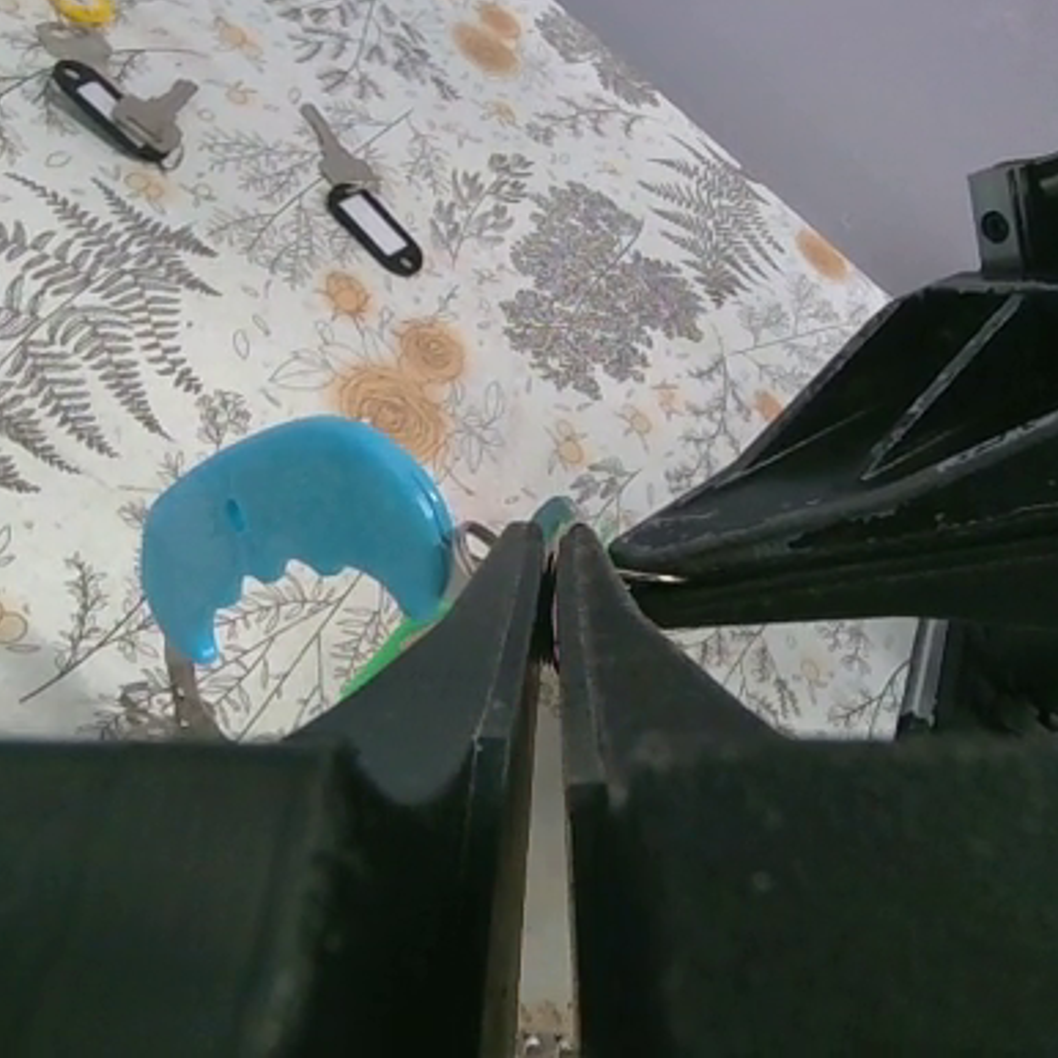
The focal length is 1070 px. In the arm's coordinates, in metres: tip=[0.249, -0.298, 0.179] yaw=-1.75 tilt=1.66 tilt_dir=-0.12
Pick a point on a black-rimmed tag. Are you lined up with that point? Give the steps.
Black-rimmed tag: pixel (354, 206)
Where the gripper would land, going straight down: (174, 920)
Gap right in the image ≈ -0.003 m
Gap up in the image ≈ 0.274 m
Image right, in the arm's axes = (cos(yaw), sin(yaw)) = (cos(-1.75), sin(-1.75)) = (-0.178, -0.984)
Image up, in the arm's axes = (-sin(yaw), cos(yaw)) = (0.984, -0.178)
Move = gap right × image right + gap up × image up = -0.003 × (-0.178, -0.984) + 0.274 × (0.984, -0.178) = (0.270, -0.046) m
Target = tip + move = (0.249, -0.298) + (0.270, -0.046) = (0.519, -0.344) m
Length of the move = √(0.270² + (-0.046)²) = 0.274 m
Lined up (within 0.02 m)? 0.274 ≥ 0.02, so no
